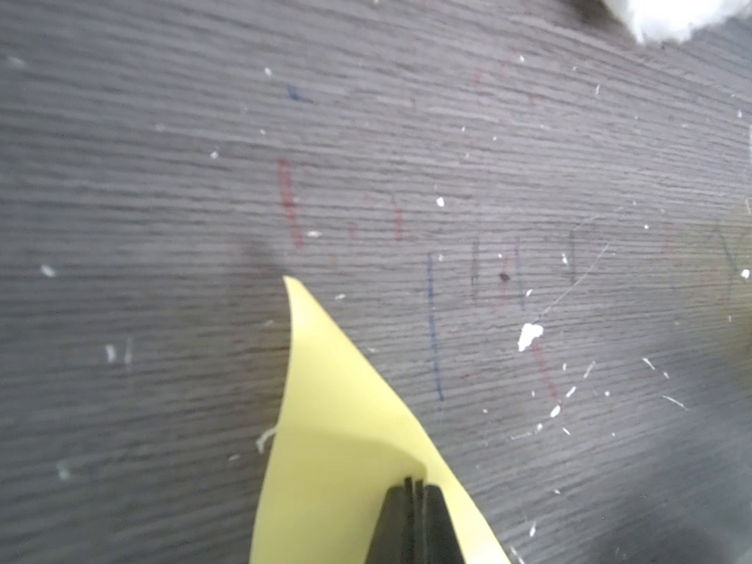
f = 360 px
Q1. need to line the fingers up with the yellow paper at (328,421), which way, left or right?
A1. left

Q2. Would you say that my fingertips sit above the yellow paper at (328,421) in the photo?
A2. no

